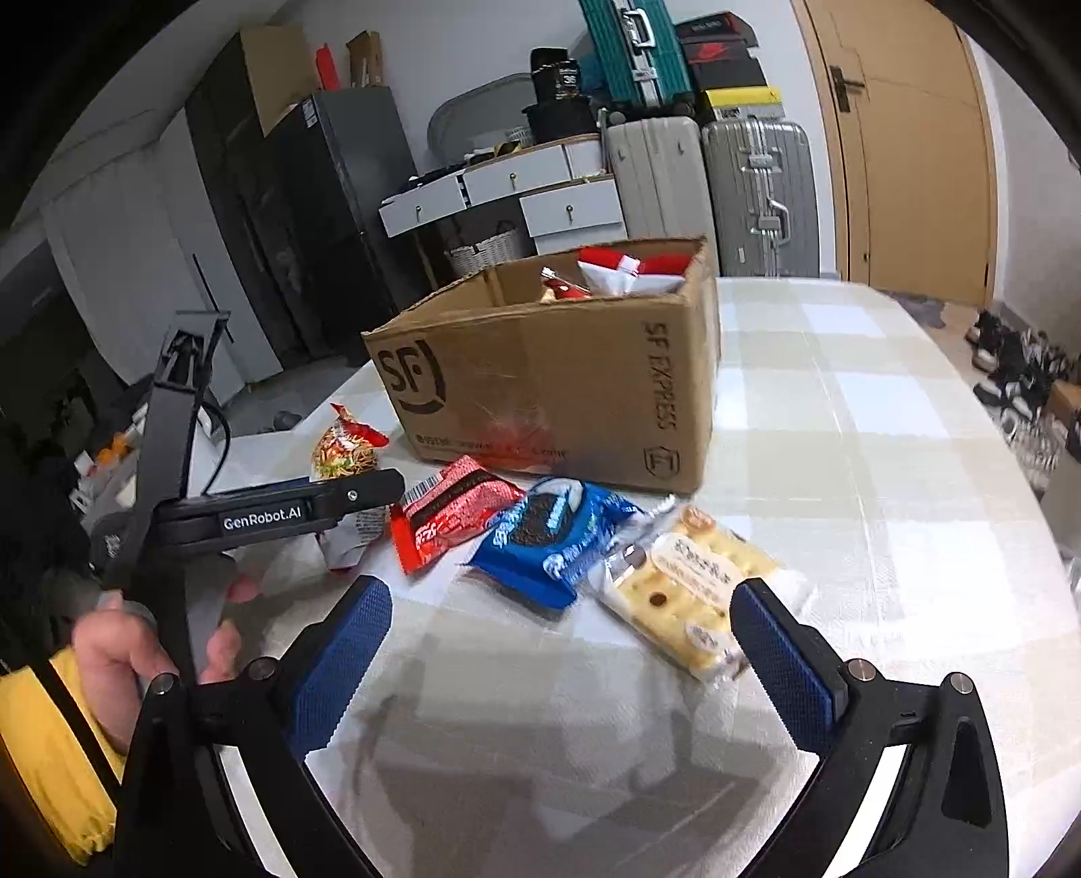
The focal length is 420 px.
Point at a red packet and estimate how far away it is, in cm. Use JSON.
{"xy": [452, 512], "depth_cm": 21.7}
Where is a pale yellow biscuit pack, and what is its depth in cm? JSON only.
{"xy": [696, 587], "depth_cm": 16.6}
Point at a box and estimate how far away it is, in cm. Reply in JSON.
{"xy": [560, 392], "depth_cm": 19.2}
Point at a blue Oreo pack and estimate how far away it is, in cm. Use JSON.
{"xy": [555, 533], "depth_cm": 19.5}
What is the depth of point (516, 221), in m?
1.55
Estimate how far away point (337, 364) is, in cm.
216.6
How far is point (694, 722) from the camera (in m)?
0.13
